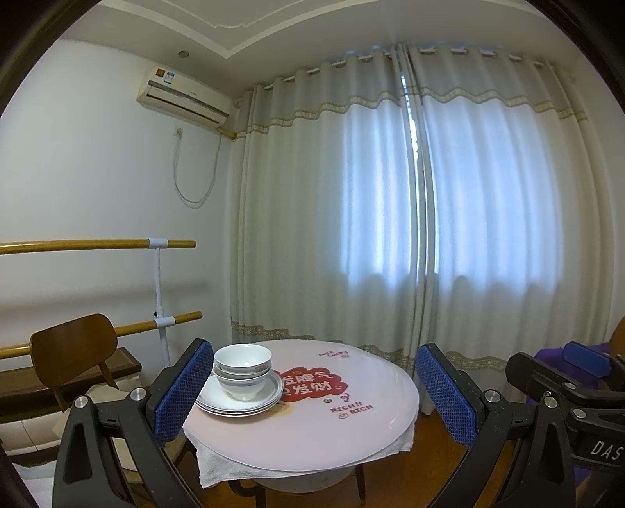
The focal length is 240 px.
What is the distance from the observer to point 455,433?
0.219 feet

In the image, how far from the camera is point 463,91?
856mm

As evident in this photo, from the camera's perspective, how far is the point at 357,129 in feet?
3.68

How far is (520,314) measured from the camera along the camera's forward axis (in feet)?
2.71

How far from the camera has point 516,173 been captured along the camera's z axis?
2.621 feet

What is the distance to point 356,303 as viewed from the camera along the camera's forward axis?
1.19m
